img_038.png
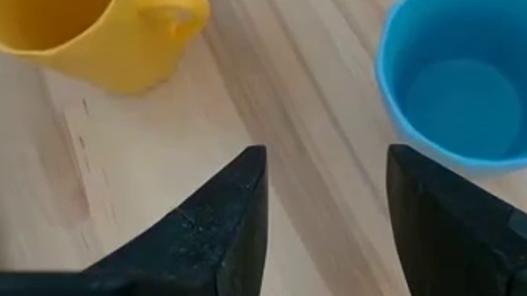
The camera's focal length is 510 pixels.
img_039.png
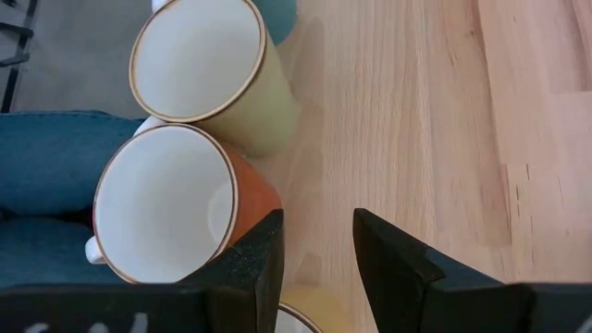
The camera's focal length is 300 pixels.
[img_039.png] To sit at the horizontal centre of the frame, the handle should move right.
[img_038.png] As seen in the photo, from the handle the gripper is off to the right.
